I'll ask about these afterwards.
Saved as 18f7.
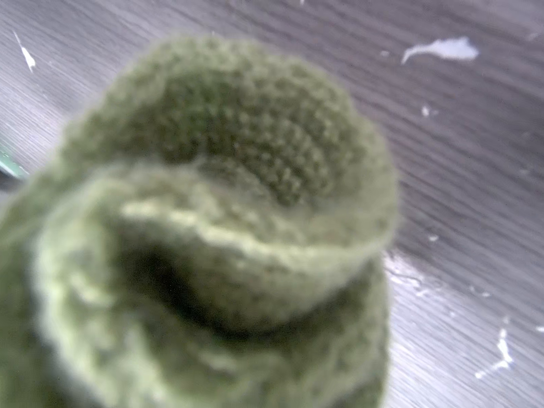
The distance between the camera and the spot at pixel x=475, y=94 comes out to 67 mm.
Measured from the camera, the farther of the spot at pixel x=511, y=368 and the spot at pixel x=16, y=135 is the spot at pixel x=16, y=135.
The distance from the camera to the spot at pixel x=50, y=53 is 117 mm.
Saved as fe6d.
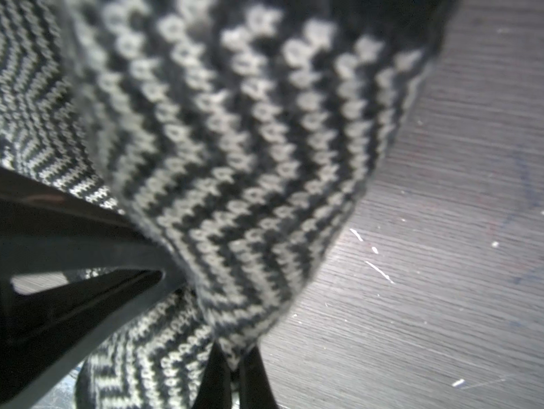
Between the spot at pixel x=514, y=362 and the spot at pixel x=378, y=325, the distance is 74 mm.
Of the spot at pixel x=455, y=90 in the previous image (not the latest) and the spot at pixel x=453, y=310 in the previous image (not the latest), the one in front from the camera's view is the spot at pixel x=455, y=90 in the previous image (not the latest).
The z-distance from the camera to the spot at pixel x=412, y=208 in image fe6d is 122 mm.
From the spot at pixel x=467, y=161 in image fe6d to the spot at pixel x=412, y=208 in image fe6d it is 27 mm.
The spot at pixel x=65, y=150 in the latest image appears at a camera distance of 130 mm.
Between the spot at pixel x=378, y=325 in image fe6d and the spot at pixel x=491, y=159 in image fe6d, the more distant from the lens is the spot at pixel x=378, y=325 in image fe6d.
